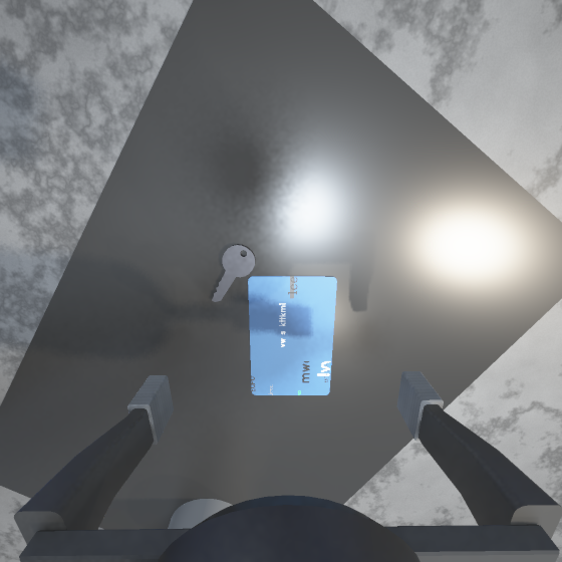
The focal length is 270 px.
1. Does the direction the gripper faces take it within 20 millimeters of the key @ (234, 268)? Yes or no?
no
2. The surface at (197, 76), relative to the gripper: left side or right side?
Left, I think.
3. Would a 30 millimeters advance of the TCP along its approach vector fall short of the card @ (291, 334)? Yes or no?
yes
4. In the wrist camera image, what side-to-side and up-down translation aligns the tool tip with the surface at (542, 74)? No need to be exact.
The offset is 128 millimeters to the right and 141 millimeters up.
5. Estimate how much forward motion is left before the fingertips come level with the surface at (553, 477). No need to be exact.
Still 53 millimeters.
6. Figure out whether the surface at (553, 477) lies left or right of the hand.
Should be right.
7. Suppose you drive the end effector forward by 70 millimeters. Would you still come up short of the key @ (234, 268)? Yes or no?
no
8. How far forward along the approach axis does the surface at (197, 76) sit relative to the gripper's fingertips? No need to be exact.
About 59 millimeters along the axis.
